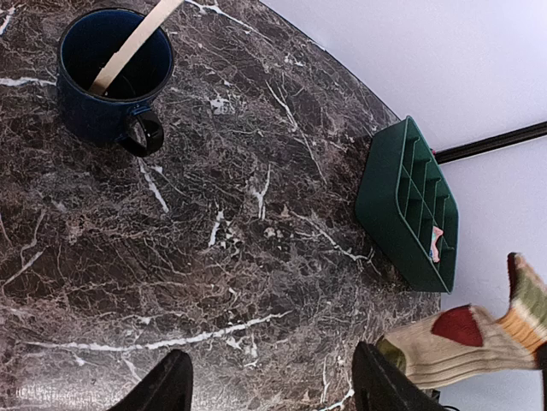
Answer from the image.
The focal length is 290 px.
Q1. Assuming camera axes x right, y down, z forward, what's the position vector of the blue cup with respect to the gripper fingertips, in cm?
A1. (-12.1, -11.5, 9.5)

